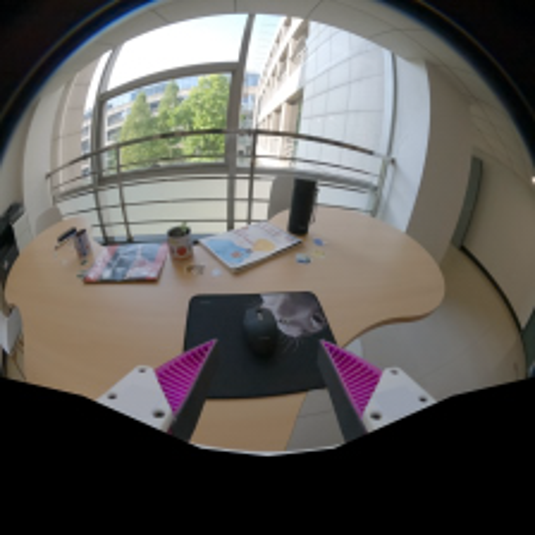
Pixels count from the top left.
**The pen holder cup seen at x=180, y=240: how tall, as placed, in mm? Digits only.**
85

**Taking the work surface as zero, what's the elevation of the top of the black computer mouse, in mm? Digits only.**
43

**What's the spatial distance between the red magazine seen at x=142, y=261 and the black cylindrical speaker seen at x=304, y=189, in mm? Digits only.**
576

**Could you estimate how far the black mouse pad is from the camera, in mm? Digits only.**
324

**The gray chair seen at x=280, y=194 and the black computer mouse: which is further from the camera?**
gray chair

